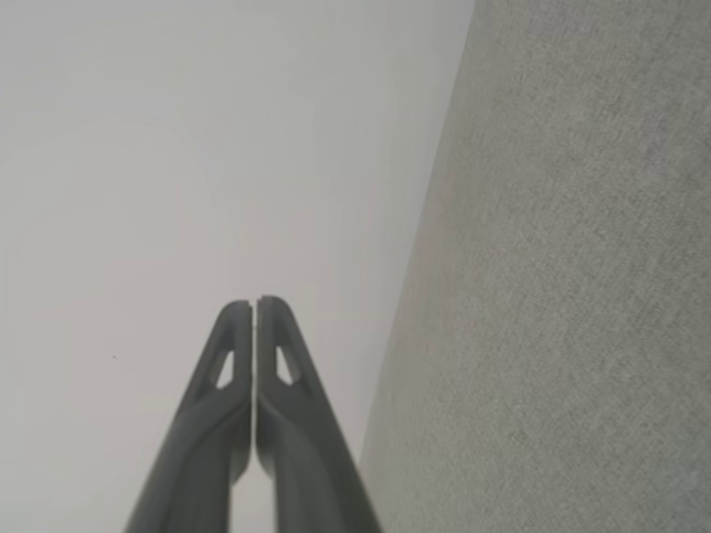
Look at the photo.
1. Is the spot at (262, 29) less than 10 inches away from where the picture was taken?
no
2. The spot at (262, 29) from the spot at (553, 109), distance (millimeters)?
352 millimeters
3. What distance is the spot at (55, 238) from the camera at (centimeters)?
57.3 centimeters
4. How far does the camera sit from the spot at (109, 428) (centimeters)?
71.5 centimeters
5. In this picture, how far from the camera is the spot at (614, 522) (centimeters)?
22.1 centimeters
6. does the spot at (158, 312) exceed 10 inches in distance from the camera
yes
